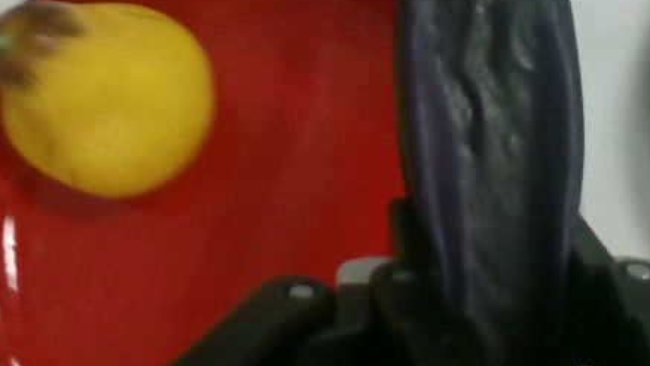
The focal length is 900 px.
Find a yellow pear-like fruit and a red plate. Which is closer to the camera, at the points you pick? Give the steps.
Yellow pear-like fruit: pixel (103, 98), depth ≈ 31.4 cm
Red plate: pixel (289, 220), depth ≈ 35.1 cm
Compare the depths: 31.4 < 35.1
Answer: yellow pear-like fruit
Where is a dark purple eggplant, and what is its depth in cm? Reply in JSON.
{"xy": [488, 98], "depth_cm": 14.9}
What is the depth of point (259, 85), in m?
0.364
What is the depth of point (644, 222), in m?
0.338
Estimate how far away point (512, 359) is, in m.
0.144
